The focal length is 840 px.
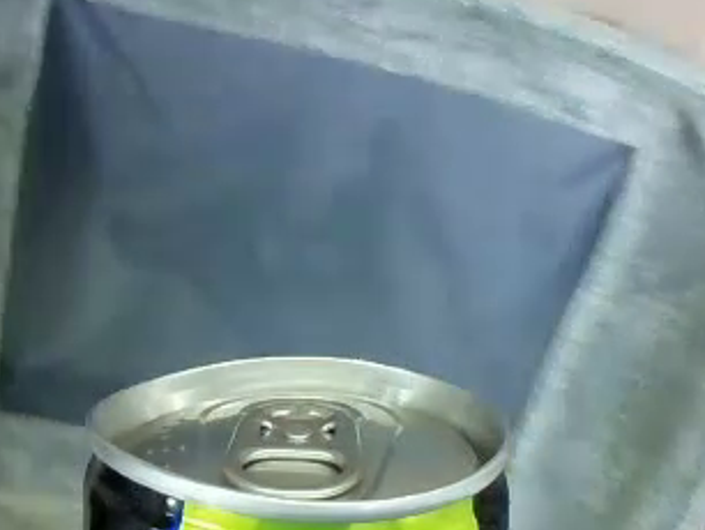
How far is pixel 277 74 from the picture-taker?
0.275 m

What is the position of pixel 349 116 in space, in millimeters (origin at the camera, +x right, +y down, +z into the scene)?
(-1, -51, 282)

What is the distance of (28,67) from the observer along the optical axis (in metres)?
0.258

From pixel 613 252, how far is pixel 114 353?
7.53 inches

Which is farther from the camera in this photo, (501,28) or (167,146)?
(167,146)

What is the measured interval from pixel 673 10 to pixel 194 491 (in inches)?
10.54

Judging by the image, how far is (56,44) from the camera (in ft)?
0.849

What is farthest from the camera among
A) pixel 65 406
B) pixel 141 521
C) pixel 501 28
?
pixel 65 406

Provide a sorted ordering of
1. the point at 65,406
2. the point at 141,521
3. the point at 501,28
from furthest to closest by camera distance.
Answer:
the point at 65,406, the point at 501,28, the point at 141,521

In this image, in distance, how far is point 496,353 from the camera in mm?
319

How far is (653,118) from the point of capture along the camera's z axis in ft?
0.936

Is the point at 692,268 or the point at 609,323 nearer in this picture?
the point at 692,268

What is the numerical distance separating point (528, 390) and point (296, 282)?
10.3 cm

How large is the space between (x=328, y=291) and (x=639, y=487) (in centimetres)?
13.8

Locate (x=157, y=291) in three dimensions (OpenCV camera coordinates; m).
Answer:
(-0.070, 0.009, 0.295)

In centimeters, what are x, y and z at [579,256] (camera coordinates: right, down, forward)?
(8.6, -0.4, 30.9)

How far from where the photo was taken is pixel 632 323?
311 millimetres

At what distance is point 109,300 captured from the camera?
11.55 inches

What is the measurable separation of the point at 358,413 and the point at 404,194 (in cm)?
18.1

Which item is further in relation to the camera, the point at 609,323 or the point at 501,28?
the point at 609,323

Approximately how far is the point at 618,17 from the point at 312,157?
12.3 centimetres

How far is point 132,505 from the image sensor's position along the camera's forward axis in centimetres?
10.0

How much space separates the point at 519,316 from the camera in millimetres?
315
